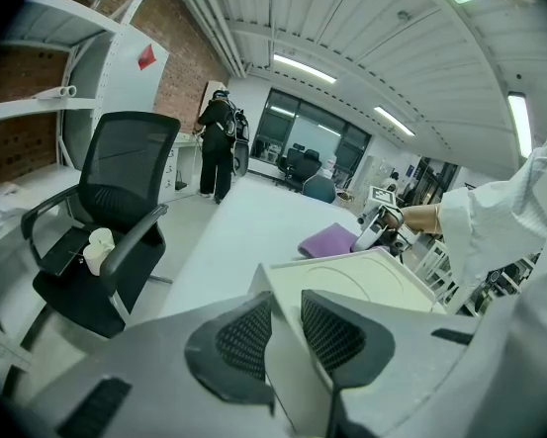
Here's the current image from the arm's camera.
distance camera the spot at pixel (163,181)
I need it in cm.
roughly 154.7 centimetres
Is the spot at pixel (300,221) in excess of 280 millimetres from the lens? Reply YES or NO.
YES
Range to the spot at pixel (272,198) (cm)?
roughly 57.4 centimetres
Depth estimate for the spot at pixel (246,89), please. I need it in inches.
roughly 137.6 inches
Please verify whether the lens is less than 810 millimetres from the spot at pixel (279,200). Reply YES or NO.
YES
